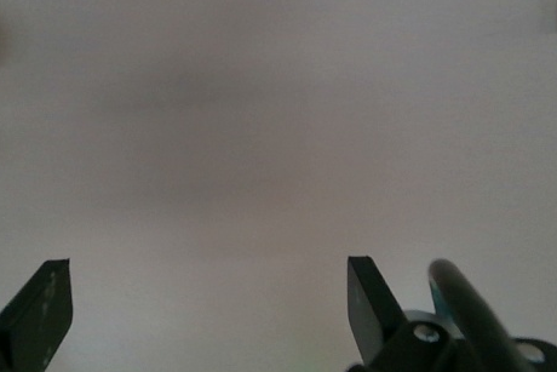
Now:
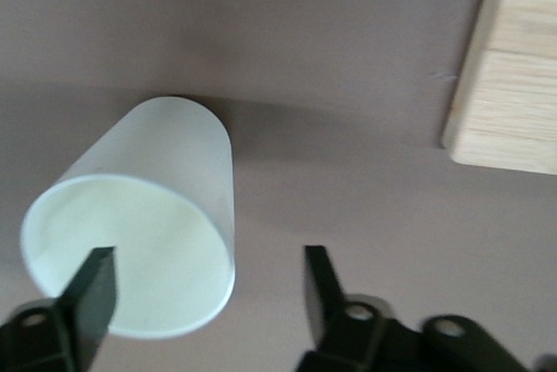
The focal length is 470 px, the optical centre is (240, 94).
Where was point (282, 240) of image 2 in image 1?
[483, 109]
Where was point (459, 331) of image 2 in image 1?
on the gripper
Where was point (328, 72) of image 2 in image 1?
[496, 4]
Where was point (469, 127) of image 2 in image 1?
out of view
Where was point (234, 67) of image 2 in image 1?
[445, 13]
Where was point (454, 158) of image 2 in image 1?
out of view
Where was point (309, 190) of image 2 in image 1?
[495, 74]
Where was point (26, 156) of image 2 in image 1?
[332, 93]
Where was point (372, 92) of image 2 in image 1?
[521, 9]
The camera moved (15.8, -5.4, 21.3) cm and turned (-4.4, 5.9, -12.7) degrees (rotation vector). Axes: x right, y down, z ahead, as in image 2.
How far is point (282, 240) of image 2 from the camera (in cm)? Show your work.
In image 1: (483, 109)
Lens distortion: small
Corrected for the turn = (483, 109) rotated by (4.4, -5.9, 12.7) degrees = (419, 119)
Disparity in x = 419 − 282 = 137 px
Pixels from centre = 419 − 240 = 179 px
Depth = (focal length × move right − pixels from centre × move ahead) ÷ disparity = (470 × 15.8 − 179 × 21.3) ÷ 137 = (7426 − 3812.7) ÷ 137 = 3613.3 ÷ 137 = 26.4 cm
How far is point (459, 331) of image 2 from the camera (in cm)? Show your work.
In image 1: it moves with the camera, so can't triangulate
Estimated depth ≈ 10.1 cm
